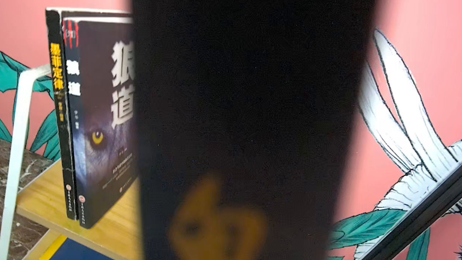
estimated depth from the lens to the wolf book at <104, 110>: 266mm
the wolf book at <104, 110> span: 211mm
